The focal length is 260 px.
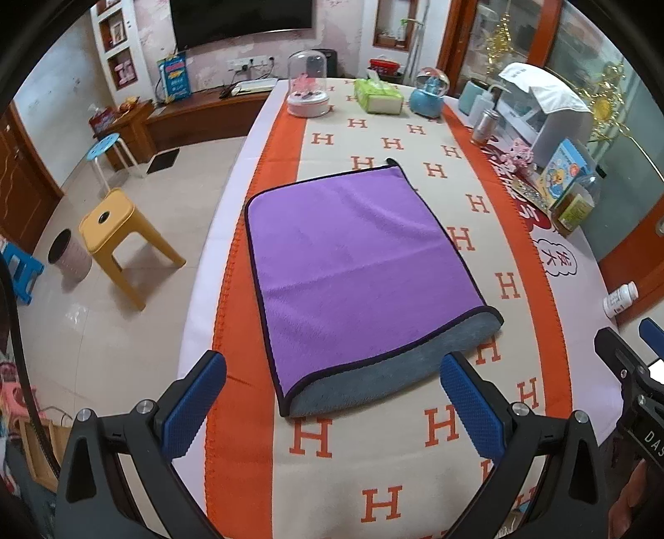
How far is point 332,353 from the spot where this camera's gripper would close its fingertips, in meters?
0.150

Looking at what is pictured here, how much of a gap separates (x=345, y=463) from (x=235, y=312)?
216 mm

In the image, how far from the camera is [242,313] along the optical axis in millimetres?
294

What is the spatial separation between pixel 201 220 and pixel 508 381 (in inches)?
59.91

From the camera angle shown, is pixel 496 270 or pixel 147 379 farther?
pixel 147 379

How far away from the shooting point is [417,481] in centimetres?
20.7

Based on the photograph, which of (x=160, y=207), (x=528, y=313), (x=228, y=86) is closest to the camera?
(x=528, y=313)

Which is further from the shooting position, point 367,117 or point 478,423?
point 367,117

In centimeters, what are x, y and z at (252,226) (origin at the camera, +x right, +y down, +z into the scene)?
(-11.1, -7.9, 35.0)

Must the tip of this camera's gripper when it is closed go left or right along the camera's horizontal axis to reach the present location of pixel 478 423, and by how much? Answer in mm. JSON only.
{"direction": "right", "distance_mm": 53}

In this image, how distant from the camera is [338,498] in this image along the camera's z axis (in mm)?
198

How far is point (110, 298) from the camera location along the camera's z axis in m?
1.052

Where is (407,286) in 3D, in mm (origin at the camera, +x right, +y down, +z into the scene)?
(99, 7, 316)

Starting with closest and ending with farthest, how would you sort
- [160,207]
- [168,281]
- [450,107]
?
[450,107] → [168,281] → [160,207]

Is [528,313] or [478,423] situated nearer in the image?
[478,423]

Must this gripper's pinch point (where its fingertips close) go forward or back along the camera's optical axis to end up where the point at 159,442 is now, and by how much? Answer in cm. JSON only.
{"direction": "back", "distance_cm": 7.8}

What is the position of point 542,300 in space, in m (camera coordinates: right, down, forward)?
(0.356, 0.033, 0.320)

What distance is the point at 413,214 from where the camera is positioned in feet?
1.230

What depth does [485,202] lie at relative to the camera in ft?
1.360

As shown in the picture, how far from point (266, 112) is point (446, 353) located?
659 millimetres

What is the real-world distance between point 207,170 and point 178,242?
2.066 ft

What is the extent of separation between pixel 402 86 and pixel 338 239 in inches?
30.34

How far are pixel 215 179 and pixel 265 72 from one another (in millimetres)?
1036

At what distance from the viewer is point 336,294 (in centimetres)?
30.7

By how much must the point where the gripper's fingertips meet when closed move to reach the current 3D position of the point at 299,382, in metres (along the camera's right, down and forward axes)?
(-0.029, 0.061, 0.097)

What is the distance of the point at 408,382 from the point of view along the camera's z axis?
9.93 inches

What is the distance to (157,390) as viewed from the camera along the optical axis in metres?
0.881
